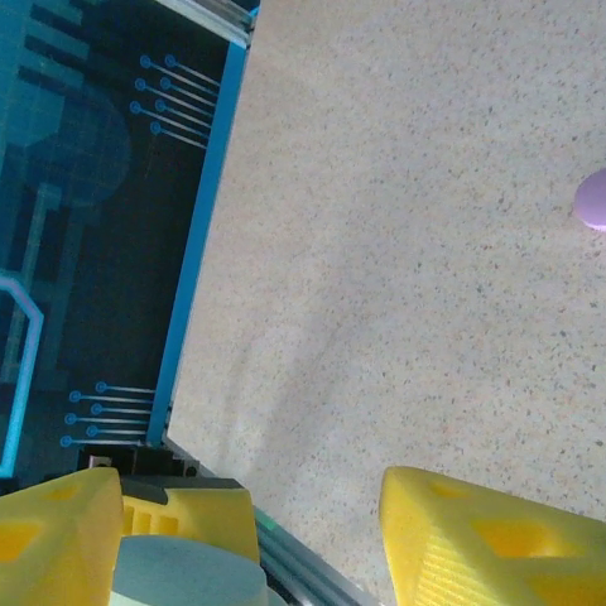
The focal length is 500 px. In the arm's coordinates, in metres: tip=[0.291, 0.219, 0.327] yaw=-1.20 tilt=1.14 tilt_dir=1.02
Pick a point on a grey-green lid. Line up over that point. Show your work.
Grey-green lid: pixel (184, 577)
Going straight down, the gripper lands: right of the picture
Gap right in the picture ≈ -0.043 m
Gap up in the picture ≈ -0.021 m
Picture right, in the arm's axes = (cos(yaw), sin(yaw)) = (cos(-1.20), sin(-1.20)) = (0.362, -0.932)
Picture up, in the arm's axes = (-sin(yaw), cos(yaw)) = (0.932, 0.362)
Move = gap right × picture right + gap up × picture up = -0.043 × (0.362, -0.932) + (-0.021) × (0.932, 0.362) = (-0.035, 0.032) m
Goal = tip + move = (0.291, 0.219) + (-0.035, 0.032) = (0.256, 0.251) m
Distance to move = √((-0.035)² + 0.032²) = 0.047 m
Lined up before moving (within 0.02 m)? 0.047 ≥ 0.02, so no
